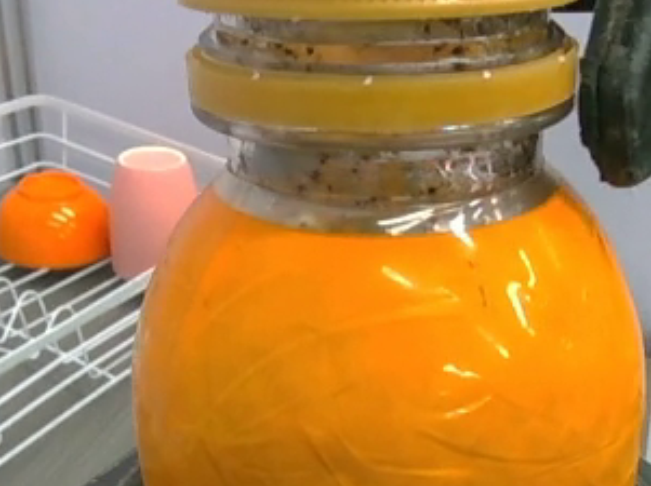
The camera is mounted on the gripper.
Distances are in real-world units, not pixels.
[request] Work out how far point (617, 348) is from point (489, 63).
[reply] 3.4 cm
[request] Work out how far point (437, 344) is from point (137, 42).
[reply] 87.7 cm
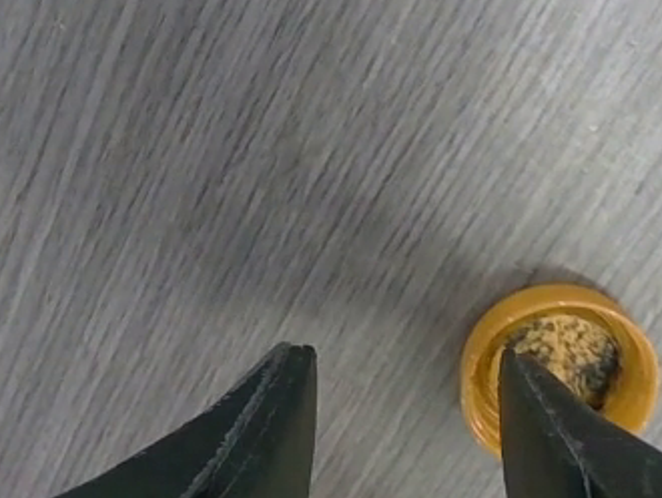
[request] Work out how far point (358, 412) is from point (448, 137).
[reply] 6.5 cm
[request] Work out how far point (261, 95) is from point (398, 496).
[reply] 9.6 cm
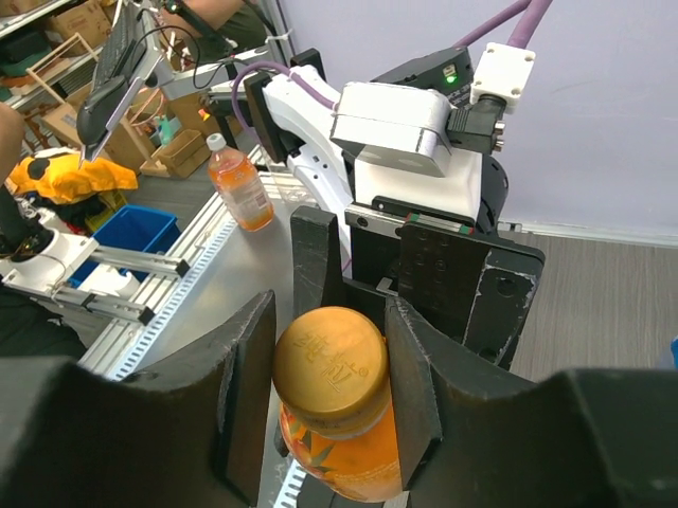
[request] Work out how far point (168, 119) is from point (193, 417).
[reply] 296.1 cm
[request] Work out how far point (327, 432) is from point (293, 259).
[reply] 9.3 cm
